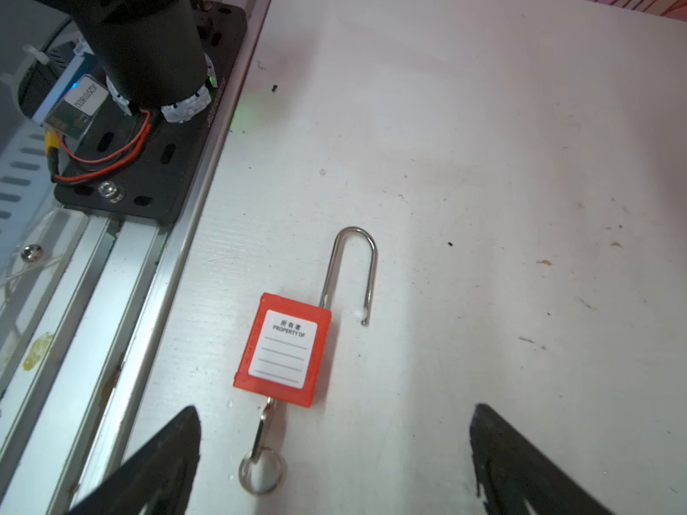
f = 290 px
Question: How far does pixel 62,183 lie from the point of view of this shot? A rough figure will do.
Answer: Depth: 6 inches.

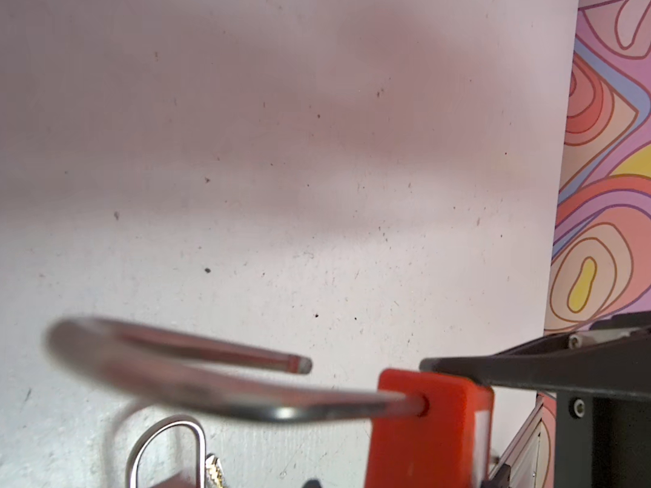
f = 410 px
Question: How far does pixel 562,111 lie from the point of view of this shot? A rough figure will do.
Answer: Depth: 22 inches.

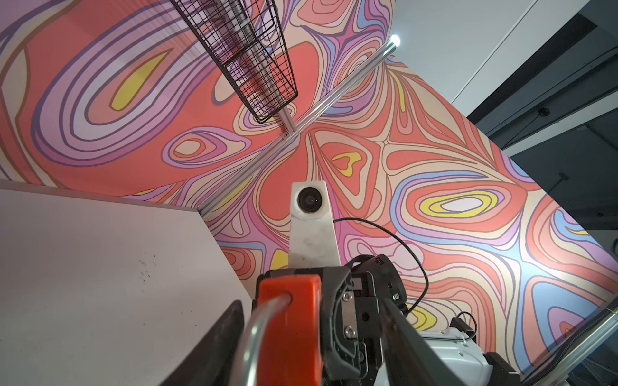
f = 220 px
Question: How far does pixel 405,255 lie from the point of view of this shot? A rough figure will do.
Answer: Depth: 28 inches.

